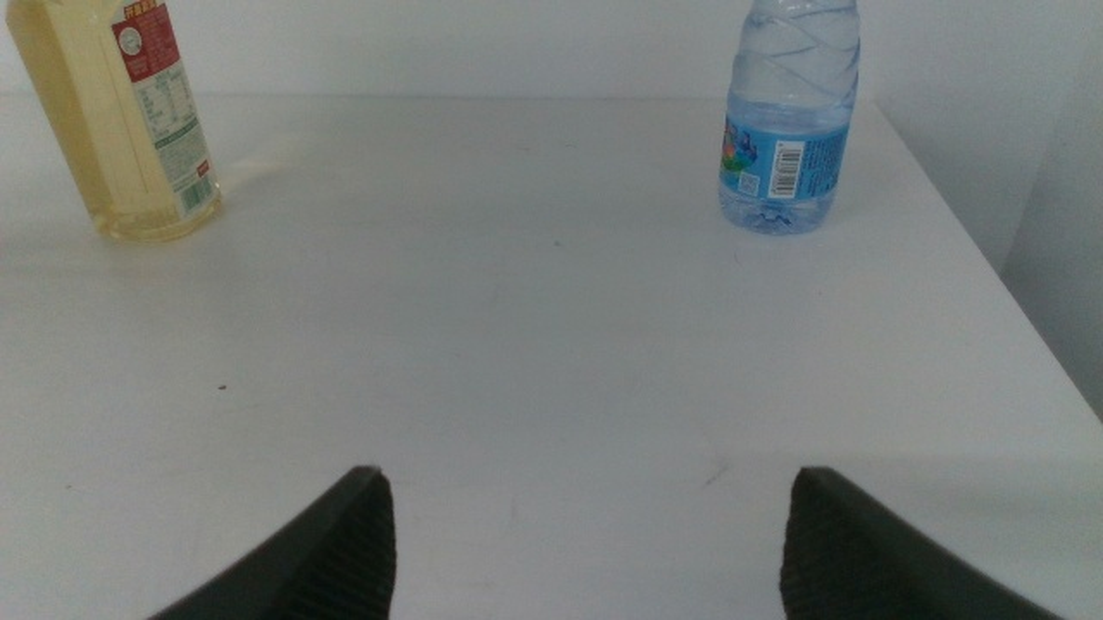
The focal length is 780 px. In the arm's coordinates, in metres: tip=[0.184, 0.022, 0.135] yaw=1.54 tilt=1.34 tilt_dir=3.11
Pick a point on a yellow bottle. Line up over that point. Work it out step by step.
Yellow bottle: pixel (130, 121)
Spot straight below the gripper: below the picture
Error right in the picture: about -0.225 m
Error up in the picture: about 0.308 m
Picture right, in the arm's axes = (cos(yaw), sin(yaw)) = (cos(1.54), sin(1.54)) = (0.031, 1.000)
Picture up, in the arm's axes = (-sin(yaw), cos(yaw)) = (-1.000, 0.031)
Move = error right * picture right + error up * picture up = -0.225 * (0.031, 1.000) + 0.308 * (-1.000, 0.031) = (-0.315, -0.215) m
Target = tip + move = (0.184, 0.022) + (-0.315, -0.215) = (-0.131, -0.193) m
Length of the move = sqrt((-0.315)^2 + (-0.215)^2) = 0.381 m
Lined up before moving (within 0.02 m)? 0.381 >= 0.02, so no
